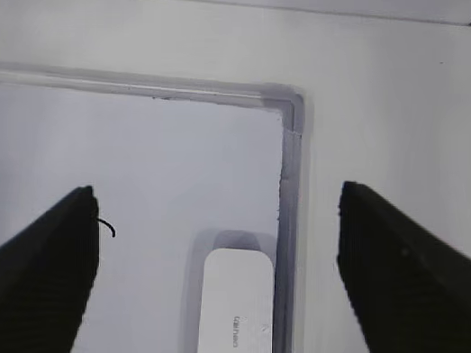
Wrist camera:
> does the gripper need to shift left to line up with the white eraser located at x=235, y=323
no
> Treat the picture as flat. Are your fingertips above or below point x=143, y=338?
above
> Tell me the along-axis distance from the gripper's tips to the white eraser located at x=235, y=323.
18.4 cm
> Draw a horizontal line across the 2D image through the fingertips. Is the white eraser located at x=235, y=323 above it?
no
